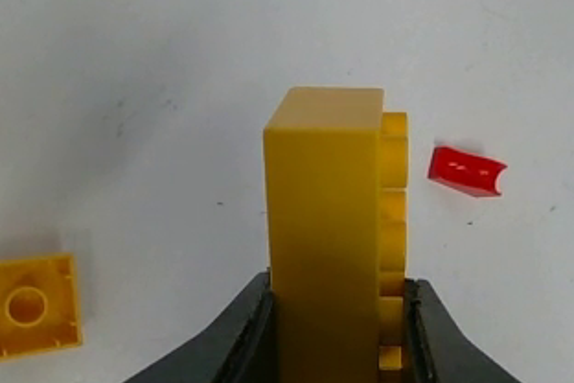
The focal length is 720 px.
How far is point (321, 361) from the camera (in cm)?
13.2
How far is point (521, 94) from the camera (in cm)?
38.1
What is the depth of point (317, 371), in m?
0.132
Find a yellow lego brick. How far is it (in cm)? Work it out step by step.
Location: (26, 297)
Edge pixels: (19, 261), (30, 352)
Size in pixels = √((30 − 19)² + (352 − 261)²) = 92 px
Real size ≈ 3.1 cm
Depth = focal length × real size / size in pixels = 720 × 3.1 / 92 = 24.3 cm
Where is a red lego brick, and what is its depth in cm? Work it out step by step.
Location: (455, 168)
Edge pixels: (432, 163), (495, 181)
Size in pixels = √((495 − 432)² + (181 − 163)²) = 66 px
Real size ≈ 3.2 cm
Depth = focal length × real size / size in pixels = 720 × 3.2 / 66 = 34.9 cm
